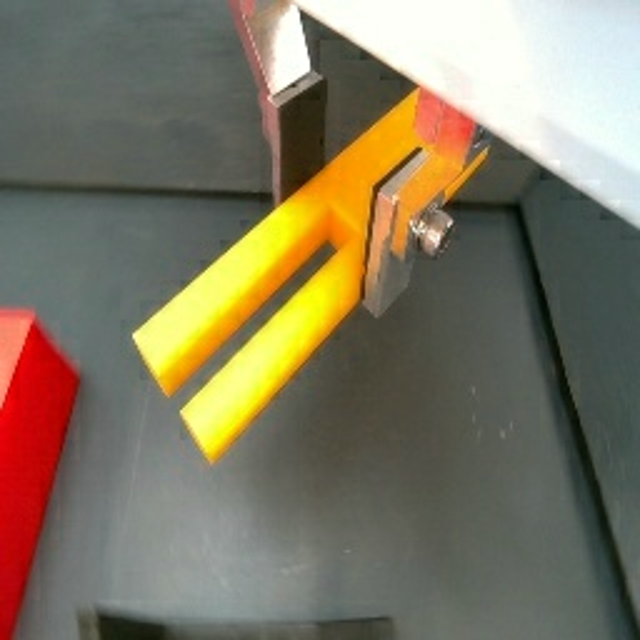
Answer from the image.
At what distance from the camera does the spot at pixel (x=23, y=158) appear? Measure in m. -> 0.285 m.
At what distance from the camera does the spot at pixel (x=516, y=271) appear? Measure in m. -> 0.273 m.
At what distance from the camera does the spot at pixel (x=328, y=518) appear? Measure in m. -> 0.204 m.
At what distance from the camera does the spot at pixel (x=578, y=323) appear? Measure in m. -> 0.234 m.
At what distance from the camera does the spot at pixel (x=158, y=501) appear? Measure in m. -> 0.206 m.
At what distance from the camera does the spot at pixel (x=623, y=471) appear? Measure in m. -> 0.199 m.
